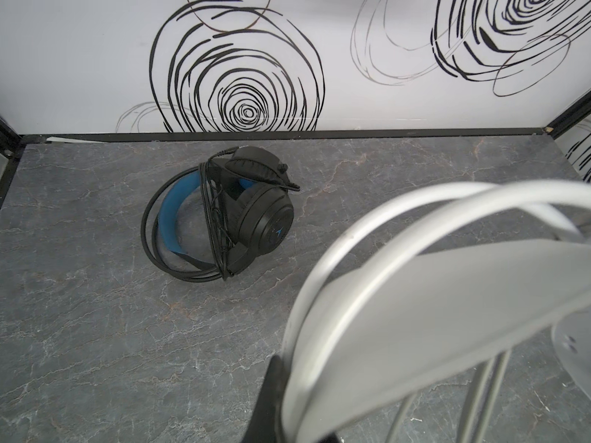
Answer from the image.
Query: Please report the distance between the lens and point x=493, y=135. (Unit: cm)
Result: 60.8
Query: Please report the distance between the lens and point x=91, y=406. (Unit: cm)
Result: 28.3
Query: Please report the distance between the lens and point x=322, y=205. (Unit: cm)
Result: 44.4
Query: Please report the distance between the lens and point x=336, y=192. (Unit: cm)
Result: 46.0
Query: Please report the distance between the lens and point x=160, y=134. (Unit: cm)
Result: 49.0
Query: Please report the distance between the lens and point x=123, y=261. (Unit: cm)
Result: 35.8
